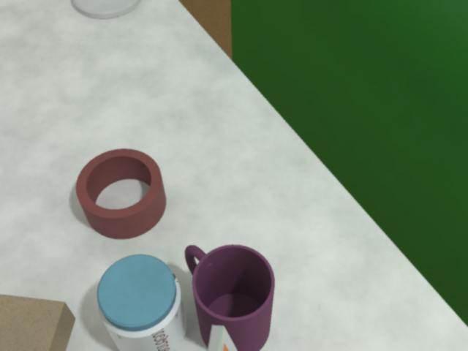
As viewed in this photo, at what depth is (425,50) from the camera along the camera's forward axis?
30.50 inches

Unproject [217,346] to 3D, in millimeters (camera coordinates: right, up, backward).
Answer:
(-10, -109, -345)

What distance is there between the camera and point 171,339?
53.4cm

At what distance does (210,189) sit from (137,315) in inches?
9.18

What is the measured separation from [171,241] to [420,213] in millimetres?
514

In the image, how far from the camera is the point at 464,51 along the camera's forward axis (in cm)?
71.3

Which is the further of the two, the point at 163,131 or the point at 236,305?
the point at 163,131

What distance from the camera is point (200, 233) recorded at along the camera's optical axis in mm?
649

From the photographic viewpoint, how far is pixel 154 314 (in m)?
0.488

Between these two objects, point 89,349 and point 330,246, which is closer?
point 89,349

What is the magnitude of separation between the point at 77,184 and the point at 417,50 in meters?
0.512

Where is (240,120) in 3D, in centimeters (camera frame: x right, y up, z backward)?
(1.0, 7.6, -75.4)

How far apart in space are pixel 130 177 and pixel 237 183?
136 mm

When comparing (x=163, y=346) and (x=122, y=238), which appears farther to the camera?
(x=122, y=238)

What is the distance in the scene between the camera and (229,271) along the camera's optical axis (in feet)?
1.821

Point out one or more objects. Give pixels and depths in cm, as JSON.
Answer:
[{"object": "mug", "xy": [232, 293], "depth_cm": 59.9}]

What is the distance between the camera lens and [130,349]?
525mm

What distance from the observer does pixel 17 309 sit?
547 millimetres
